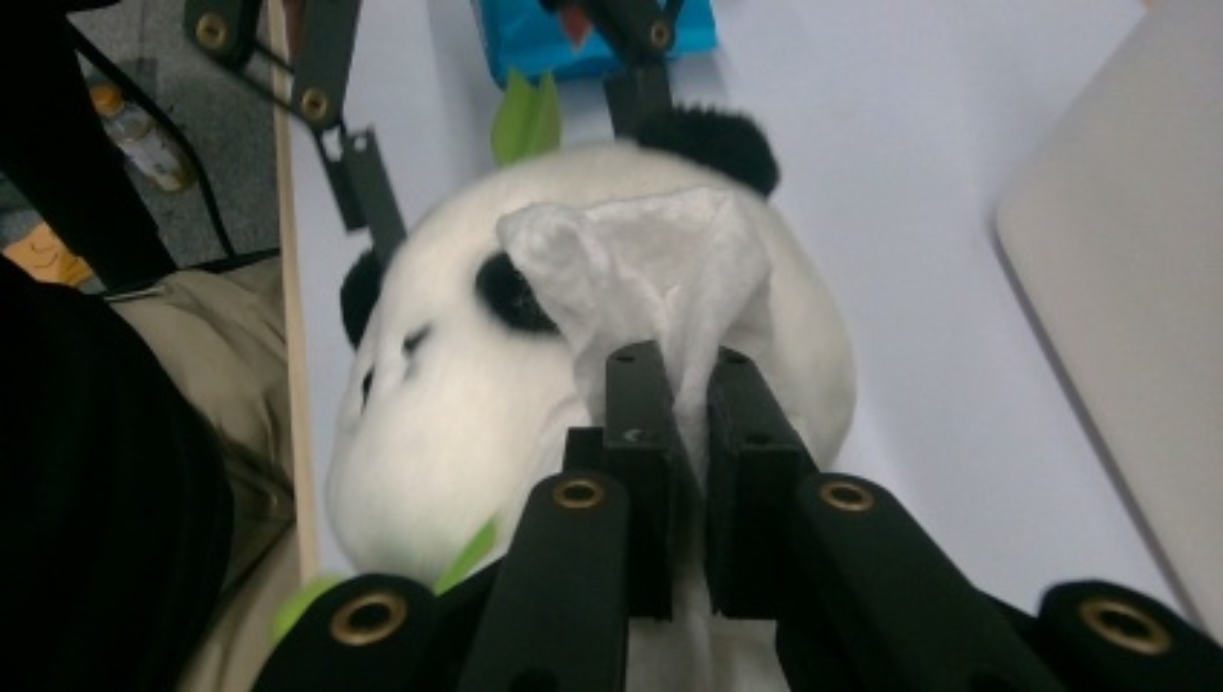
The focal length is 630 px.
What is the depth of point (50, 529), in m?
0.27
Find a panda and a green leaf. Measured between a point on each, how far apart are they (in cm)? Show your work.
Panda: at (465, 402), depth: about 12.1 cm
Green leaf: at (523, 136), depth: about 18.1 cm
Difference in the image plane: about 7.2 cm
Depth difference = 18.1 - 12.1 = 6.0 cm
Total distance = sqrt(difference in the image plane^2 + depth difference^2) = sqrt(7.2^2 + 6.0^2) = 9.4 cm
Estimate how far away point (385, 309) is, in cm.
13.5
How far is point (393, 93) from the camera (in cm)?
33.2
